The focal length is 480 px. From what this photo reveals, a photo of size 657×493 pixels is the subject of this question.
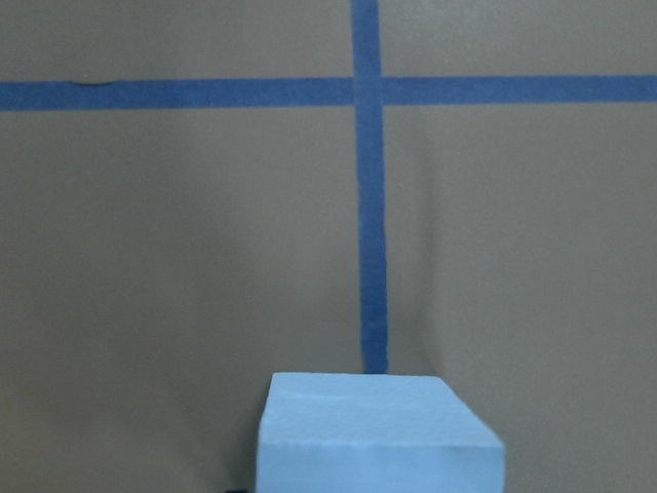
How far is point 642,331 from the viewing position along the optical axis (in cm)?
17.7

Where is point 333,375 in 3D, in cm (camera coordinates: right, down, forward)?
(0.2, 4.5, 16.8)

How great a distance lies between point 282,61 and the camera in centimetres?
16.7

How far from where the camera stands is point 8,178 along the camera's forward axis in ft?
0.54

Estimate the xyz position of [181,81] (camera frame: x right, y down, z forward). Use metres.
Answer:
(-0.051, -0.058, 0.166)

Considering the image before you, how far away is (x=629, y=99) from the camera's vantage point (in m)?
0.17

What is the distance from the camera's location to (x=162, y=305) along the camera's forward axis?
0.17 meters

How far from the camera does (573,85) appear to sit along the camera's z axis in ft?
0.57

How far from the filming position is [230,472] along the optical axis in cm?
16.9

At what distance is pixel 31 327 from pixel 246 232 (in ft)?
0.27

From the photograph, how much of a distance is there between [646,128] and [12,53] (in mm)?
227

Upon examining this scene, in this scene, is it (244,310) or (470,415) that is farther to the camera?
(244,310)

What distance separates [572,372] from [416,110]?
112 mm

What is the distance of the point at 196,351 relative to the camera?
168 mm

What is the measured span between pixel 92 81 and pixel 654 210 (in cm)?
20.7

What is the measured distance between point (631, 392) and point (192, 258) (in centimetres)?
16.9

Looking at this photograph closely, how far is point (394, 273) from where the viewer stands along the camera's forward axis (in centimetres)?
17.1

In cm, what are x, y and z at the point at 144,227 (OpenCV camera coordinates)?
(-6.4, -0.7, 16.6)

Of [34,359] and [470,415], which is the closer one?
[470,415]
